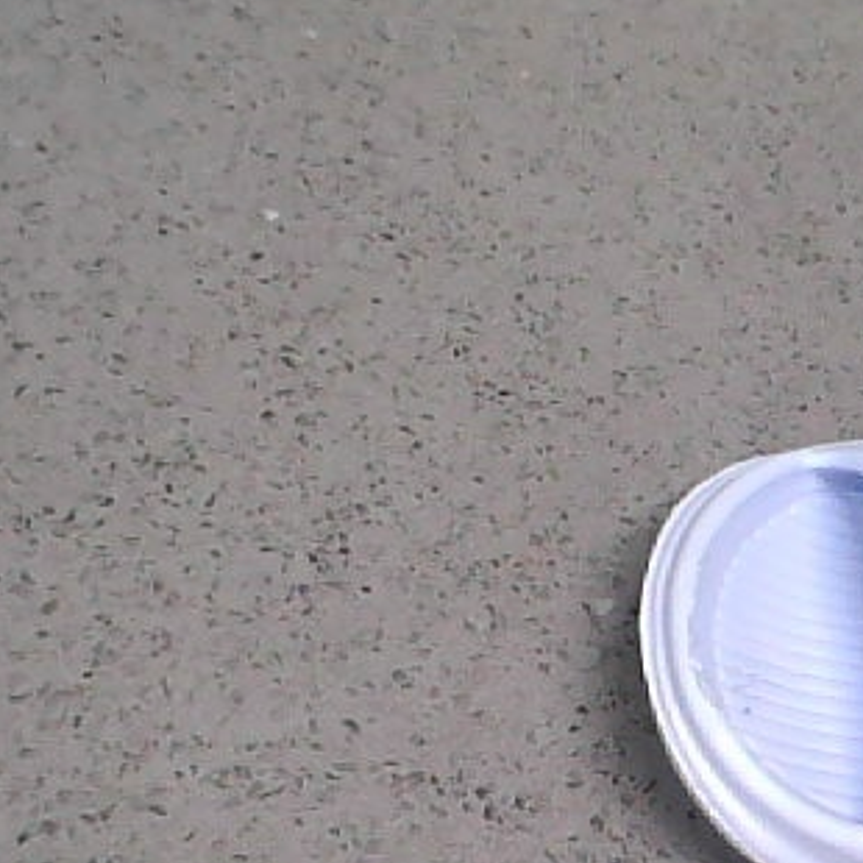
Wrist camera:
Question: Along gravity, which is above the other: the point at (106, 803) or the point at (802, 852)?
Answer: The point at (802, 852)

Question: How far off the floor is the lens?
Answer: 22.4 centimeters

